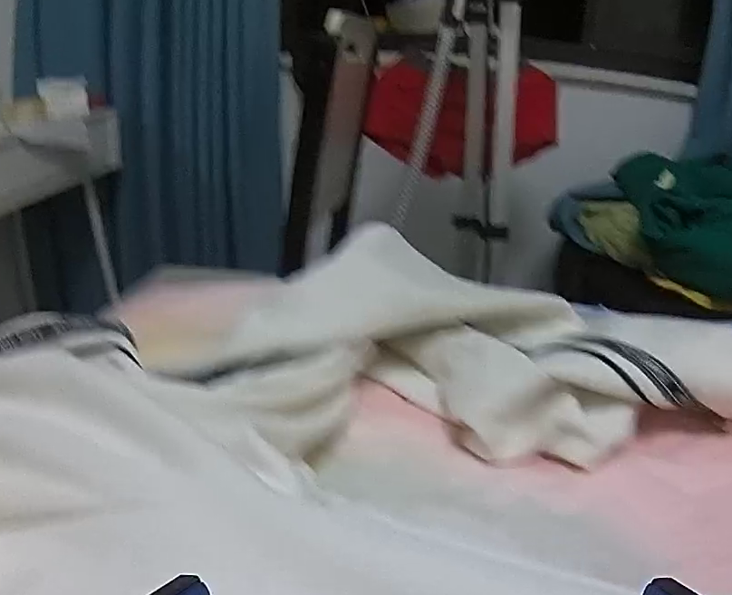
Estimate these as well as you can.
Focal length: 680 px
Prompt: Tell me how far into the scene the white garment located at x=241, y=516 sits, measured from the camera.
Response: Roughly 31.9cm.

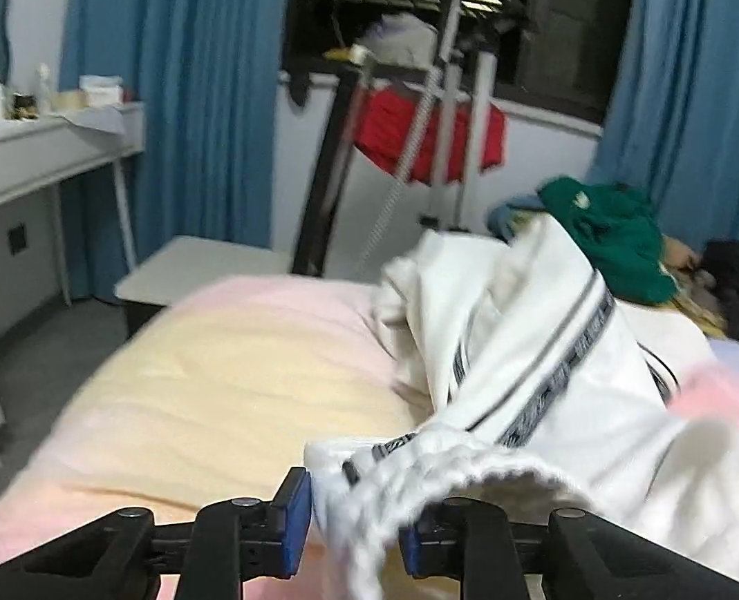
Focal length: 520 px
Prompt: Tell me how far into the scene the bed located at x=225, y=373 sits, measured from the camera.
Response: Roughly 42.7cm.

